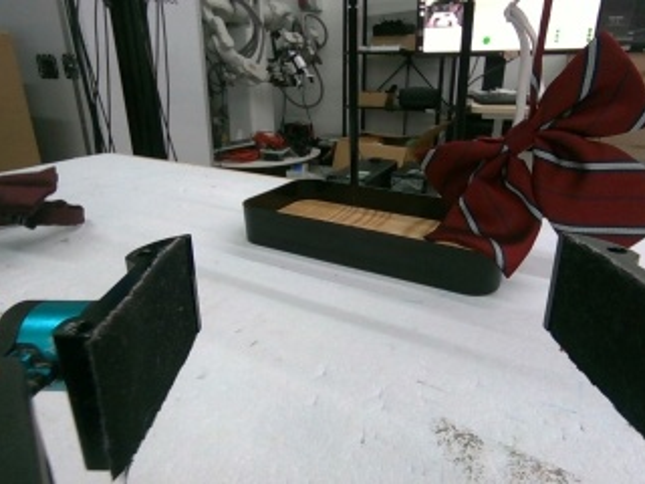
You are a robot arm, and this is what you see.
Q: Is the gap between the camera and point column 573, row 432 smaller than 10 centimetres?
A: no
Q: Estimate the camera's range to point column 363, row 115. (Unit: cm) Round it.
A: 325
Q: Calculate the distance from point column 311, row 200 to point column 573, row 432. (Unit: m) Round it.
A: 0.29
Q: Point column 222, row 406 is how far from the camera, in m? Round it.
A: 0.19
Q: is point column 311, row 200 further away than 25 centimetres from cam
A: yes
